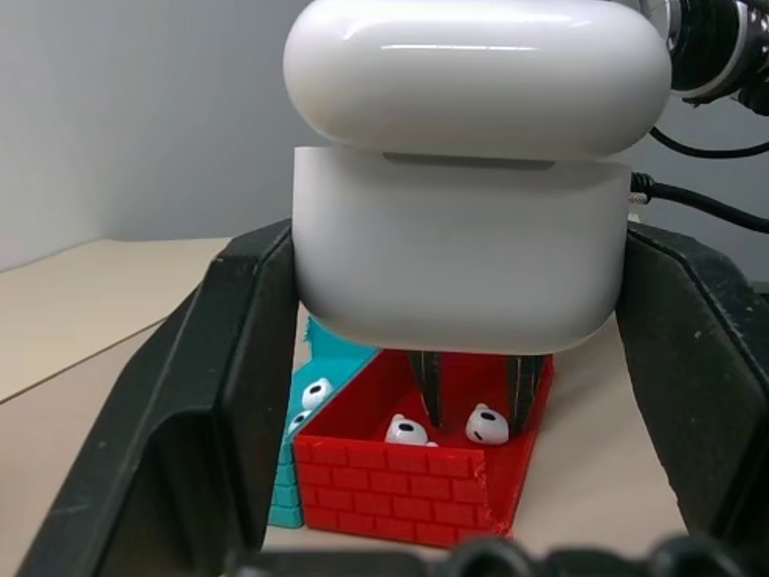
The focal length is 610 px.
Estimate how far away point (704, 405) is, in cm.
6.8
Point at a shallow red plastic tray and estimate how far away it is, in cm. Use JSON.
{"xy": [444, 494], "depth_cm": 19.5}
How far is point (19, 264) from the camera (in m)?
0.80
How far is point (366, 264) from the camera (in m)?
0.09
